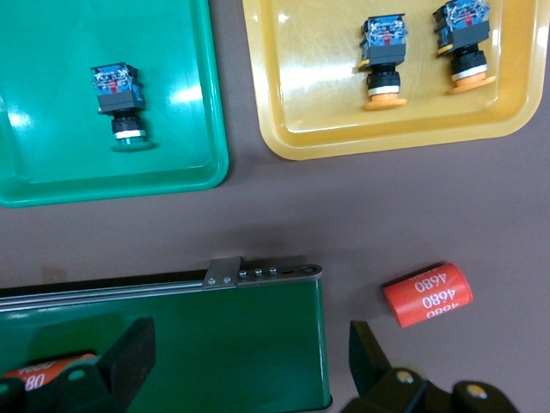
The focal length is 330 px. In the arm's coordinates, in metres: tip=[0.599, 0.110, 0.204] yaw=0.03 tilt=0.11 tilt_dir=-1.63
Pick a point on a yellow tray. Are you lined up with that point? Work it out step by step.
Yellow tray: at (310, 88)
Spot straight below the gripper: (267, 220)
Error right in the image ≈ 0.046 m
Error up in the image ≈ 0.137 m
Image right, in the arm's axes = (cos(yaw), sin(yaw)) = (cos(0.03), sin(0.03)) = (1.000, 0.030)
Image up, in the arm's axes = (-sin(yaw), cos(yaw)) = (-0.030, 1.000)
Move = error right × image right + error up × image up = 0.046 × (1.000, 0.030) + 0.137 × (-0.030, 1.000) = (0.042, 0.138) m
Target = tip + move = (0.599, 0.110) + (0.042, 0.138) = (0.641, 0.248) m
Length of the move = √(0.042² + 0.138²) = 0.144 m
Lined up (within 0.02 m)? 0.144 ≥ 0.02, so no
